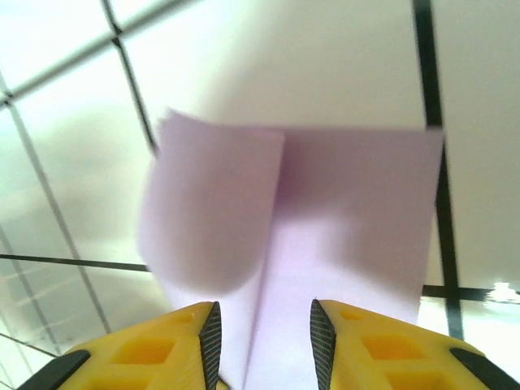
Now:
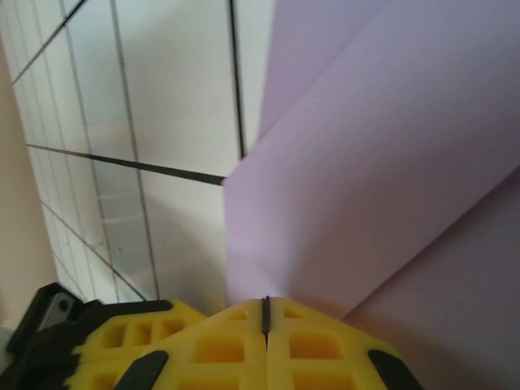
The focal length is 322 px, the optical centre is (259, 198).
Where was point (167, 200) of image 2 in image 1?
[120, 289]
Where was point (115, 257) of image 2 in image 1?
[65, 347]
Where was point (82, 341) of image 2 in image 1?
out of view
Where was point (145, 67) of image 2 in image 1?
[72, 181]
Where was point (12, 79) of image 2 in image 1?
out of view
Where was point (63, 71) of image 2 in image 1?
out of view
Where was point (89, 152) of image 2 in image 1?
[10, 253]
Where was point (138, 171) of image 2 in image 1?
[81, 268]
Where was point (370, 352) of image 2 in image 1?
on the gripper
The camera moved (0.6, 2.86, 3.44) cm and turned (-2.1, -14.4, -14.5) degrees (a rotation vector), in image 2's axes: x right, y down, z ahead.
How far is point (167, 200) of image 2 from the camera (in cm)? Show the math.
Same point in image 1: (120, 289)
Lens distortion: small
Corrected for the turn = (120, 289) rotated by (2.1, 14.4, 14.5) degrees = (193, 245)
Disparity in y = 245 − 200 = 45 px
Pixels from centre = 245 − 198 = 47 px
Depth = (focal length × move down − pixels from centre × move ahead) ÷ disparity = (322 × 2.86 − 47 × 3.44) ÷ 45 = (920.92 − 161.68) ÷ 45 = 759.24 ÷ 45 = 16.9 cm
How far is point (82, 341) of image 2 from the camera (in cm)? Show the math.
Same point in image 1: out of view, so can't triangulate
Estimated depth ≈ 12.9 cm
